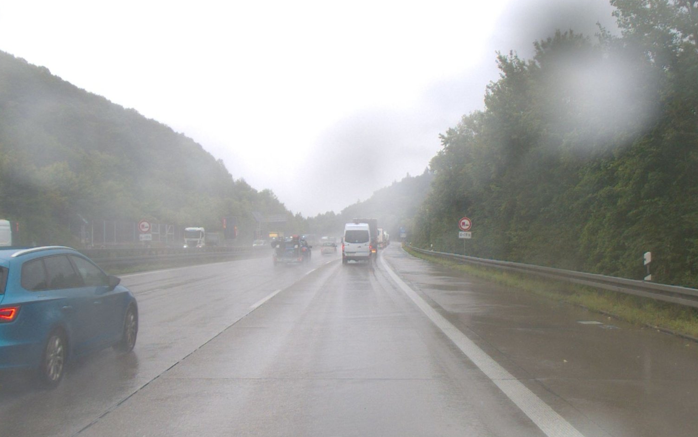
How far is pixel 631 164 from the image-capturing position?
24283 mm

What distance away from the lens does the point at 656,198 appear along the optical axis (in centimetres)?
2265

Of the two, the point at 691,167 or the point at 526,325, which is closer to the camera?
the point at 691,167

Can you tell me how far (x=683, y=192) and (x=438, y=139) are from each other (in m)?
23.0

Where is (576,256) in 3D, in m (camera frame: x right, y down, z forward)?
(9.79, 1.55, 31.89)

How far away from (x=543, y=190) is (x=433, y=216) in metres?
8.99

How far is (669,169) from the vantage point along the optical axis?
23.8 metres

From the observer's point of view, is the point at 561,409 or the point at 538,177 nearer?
the point at 561,409

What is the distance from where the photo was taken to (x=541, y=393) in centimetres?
741

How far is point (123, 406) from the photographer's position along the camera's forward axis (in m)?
6.81

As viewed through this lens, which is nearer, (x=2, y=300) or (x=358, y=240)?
(x=2, y=300)

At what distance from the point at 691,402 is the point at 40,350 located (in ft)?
20.0

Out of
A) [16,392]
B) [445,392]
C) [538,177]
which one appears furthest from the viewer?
[538,177]

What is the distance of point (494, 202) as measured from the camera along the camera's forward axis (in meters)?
49.6

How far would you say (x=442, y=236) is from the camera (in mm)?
44467

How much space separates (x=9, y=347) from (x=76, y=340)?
1.72 m

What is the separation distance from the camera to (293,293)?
21.2m

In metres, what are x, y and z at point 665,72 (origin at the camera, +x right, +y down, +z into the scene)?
(8.73, -3.82, 20.51)

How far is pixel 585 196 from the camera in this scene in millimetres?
29259

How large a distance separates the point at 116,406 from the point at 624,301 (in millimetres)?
13260

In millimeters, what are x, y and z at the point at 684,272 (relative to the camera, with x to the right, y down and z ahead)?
(9857, 1500, 21708)

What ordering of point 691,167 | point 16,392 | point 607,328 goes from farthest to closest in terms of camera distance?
point 691,167 → point 607,328 → point 16,392

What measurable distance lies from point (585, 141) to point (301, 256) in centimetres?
1866
